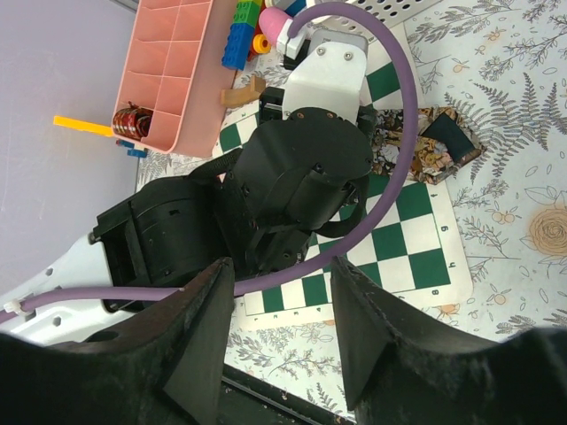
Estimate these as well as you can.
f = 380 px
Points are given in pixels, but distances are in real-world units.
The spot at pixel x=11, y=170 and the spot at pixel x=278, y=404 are 64cm apart.
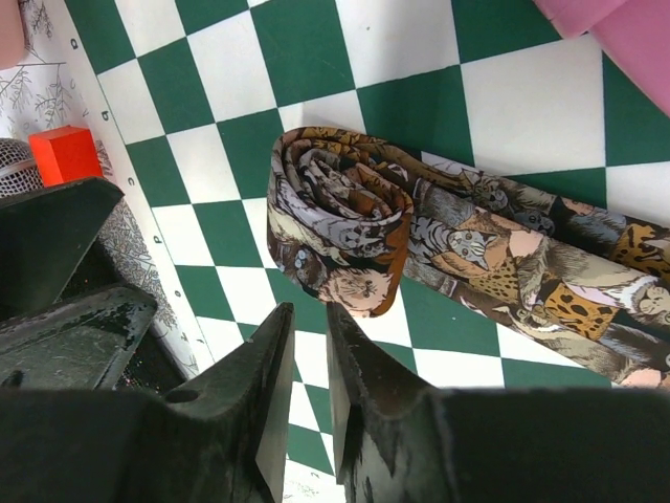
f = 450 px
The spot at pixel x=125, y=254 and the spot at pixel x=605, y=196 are 27cm apart.
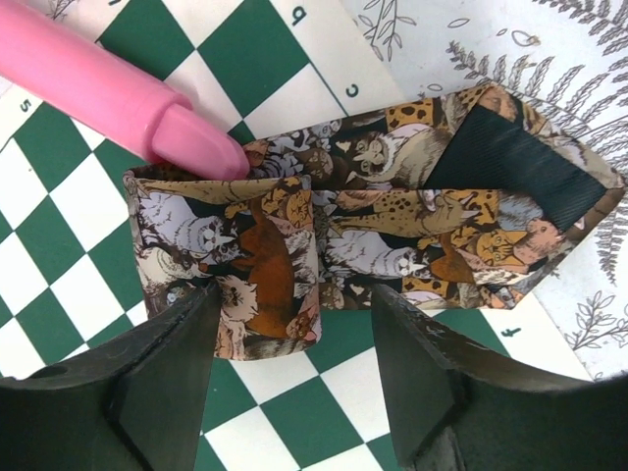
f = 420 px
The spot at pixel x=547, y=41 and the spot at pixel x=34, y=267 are 26cm apart.
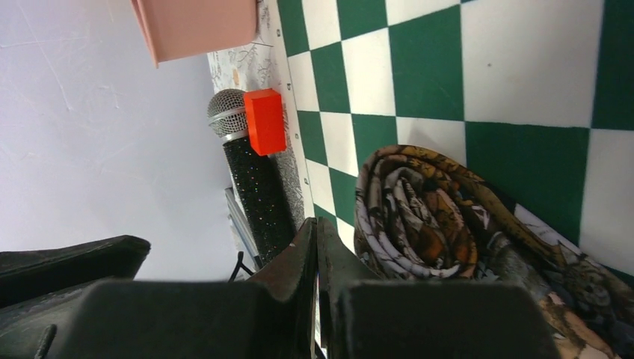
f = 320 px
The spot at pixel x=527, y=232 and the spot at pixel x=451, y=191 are 3cm apart.
